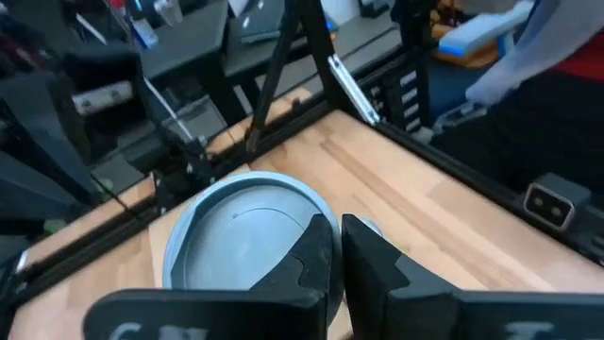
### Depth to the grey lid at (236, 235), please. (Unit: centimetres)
11.8 centimetres

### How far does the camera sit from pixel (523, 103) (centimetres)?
61.9 centimetres

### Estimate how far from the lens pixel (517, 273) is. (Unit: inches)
12.6 inches

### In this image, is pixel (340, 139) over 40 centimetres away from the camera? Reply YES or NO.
YES

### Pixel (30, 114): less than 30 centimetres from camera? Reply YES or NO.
YES

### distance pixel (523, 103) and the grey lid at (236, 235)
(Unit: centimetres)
70.9 centimetres

